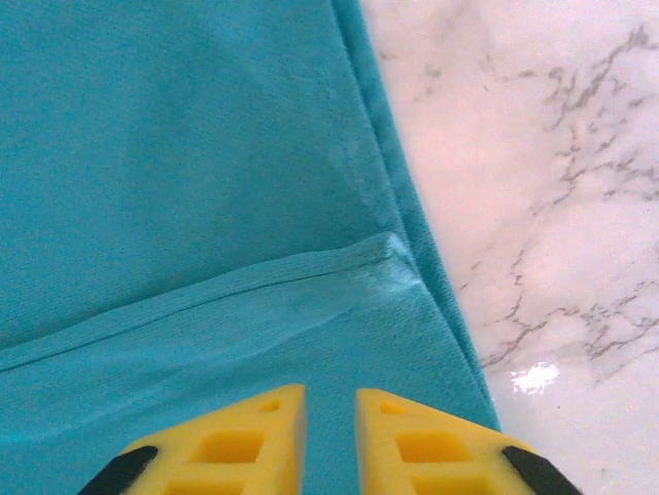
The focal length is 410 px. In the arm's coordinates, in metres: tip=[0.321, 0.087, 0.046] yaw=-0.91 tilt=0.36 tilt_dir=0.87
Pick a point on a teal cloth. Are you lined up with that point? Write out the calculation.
Teal cloth: pixel (216, 241)
Spot straight below the gripper: (341, 355)
Offset right in the image ≈ -0.040 m
Offset up in the image ≈ 0.037 m
Image right, in the arm's axes = (cos(yaw), sin(yaw)) = (cos(-0.91), sin(-0.91)) = (0.614, -0.790)
Image up, in the arm's axes = (-sin(yaw), cos(yaw)) = (0.790, 0.614)
Move = offset right * image right + offset up * image up = -0.040 * (0.614, -0.790) + 0.037 * (0.790, 0.614) = (0.005, 0.054) m
New position = tip + move = (0.321, 0.087) + (0.005, 0.054) = (0.326, 0.141) m
Distance to move = sqrt(0.005^2 + 0.054^2) = 0.054 m
Lined up (within 0.02 m)? 0.054 >= 0.02, so no
